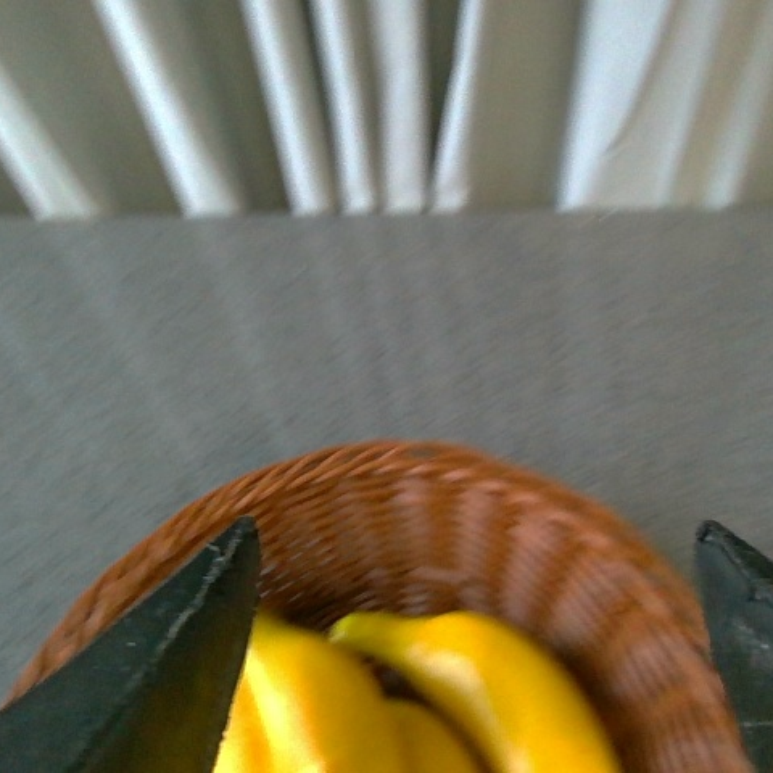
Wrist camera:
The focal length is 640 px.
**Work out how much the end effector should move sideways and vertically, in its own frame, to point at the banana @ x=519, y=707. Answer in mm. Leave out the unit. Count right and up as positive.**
24, -130

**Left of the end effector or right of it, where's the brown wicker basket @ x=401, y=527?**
left

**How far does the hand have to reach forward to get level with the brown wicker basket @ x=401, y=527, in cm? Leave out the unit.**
13.3

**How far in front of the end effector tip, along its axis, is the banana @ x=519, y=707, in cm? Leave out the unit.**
5.7

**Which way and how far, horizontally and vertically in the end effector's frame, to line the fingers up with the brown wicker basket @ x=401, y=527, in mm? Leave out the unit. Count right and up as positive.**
-18, -117

